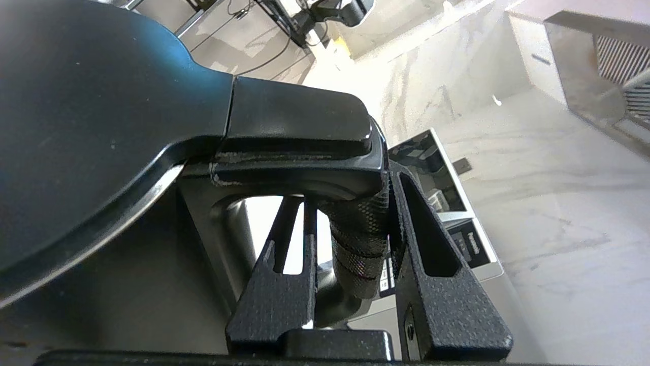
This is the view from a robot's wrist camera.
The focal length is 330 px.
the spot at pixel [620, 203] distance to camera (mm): 762
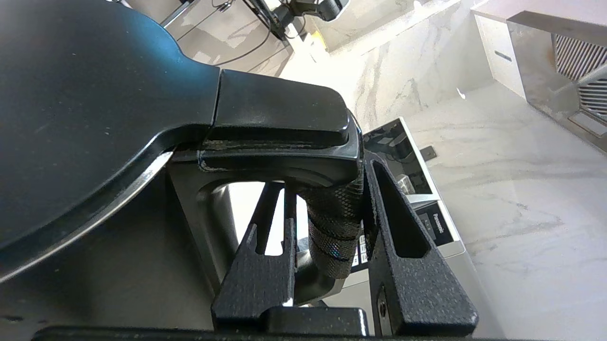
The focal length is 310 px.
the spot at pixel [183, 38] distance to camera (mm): 1296
